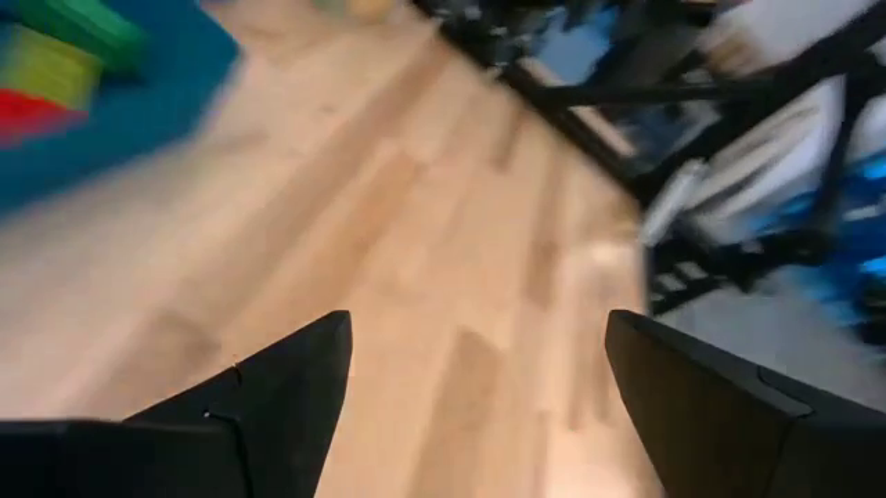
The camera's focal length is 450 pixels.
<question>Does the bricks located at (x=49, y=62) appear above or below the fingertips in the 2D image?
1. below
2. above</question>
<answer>2.</answer>
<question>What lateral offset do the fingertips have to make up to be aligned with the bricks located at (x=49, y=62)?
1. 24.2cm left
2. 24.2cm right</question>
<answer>1.</answer>
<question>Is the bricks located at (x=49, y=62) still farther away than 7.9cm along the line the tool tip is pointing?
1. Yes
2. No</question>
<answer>1.</answer>
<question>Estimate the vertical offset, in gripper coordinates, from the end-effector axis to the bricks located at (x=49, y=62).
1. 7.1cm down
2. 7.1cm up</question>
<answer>2.</answer>
